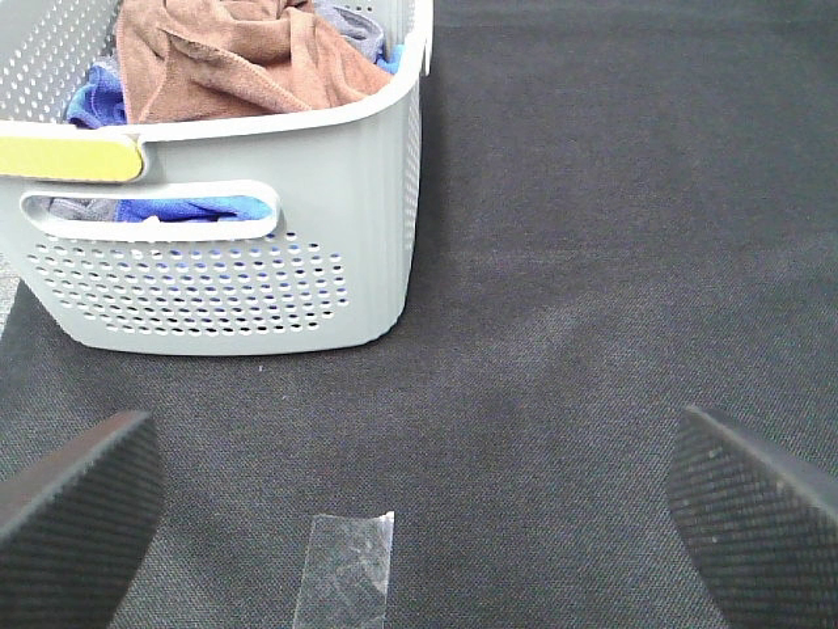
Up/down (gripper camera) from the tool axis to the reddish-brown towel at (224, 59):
up
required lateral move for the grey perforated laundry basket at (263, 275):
left
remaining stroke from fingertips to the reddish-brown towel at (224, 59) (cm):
35.7
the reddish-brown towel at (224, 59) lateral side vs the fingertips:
left
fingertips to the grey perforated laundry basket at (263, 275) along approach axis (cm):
23.4
